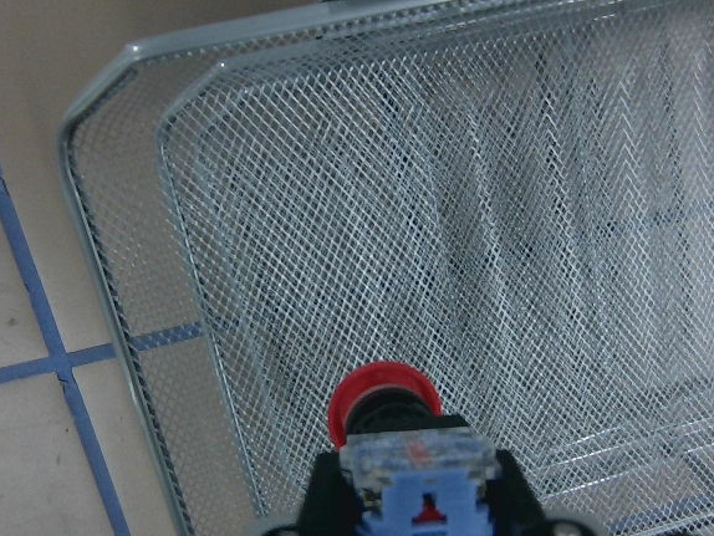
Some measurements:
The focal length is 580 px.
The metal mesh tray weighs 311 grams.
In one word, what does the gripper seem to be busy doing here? Grasping
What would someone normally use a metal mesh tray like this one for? It is normally used to hold and organize things such as papers or small items.
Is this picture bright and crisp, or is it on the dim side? It is rather dim, and the part closest to the camera at the bottom looks blurry.
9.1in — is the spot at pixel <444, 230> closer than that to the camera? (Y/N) N
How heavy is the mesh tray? 311 grams
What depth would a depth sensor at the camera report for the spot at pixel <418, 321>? 13.6in
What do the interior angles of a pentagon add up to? The interior angles of a pentagon add up to 540 degrees.
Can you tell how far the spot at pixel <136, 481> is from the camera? 15.4in
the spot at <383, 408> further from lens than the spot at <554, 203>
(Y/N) N
